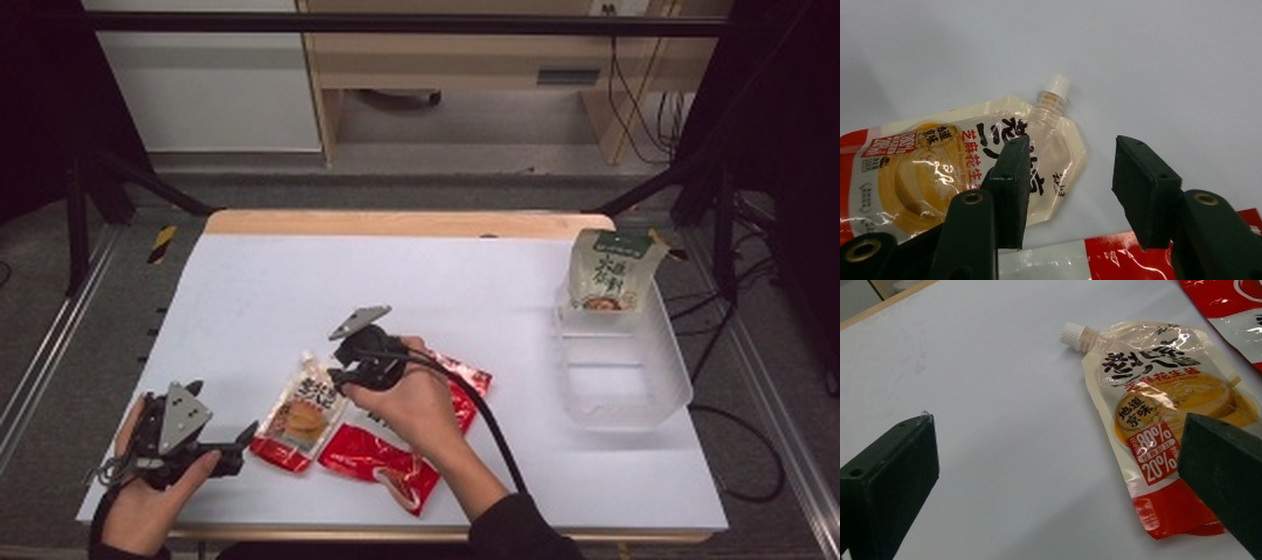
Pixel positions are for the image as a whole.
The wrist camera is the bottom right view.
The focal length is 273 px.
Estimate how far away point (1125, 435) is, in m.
0.158
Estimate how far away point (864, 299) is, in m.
1.210
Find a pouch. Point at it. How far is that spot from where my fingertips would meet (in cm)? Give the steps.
Where the fingertips would meet: at (1051, 427), depth ≈ 11.4 cm
Pouch: at (1149, 415), depth ≈ 15.4 cm
Forward = object depth - fingertip depth = 15.4 - 11.4 = 4.0 cm
Right of the fingertips ≈ 6.0 cm
Down from the fingertips ≈ -0.4 cm
Distance = √(forward² + right² + down²) = √(4.0² + 6.0² + (-0.4)²) = 7.2 cm
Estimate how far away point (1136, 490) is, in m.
0.139
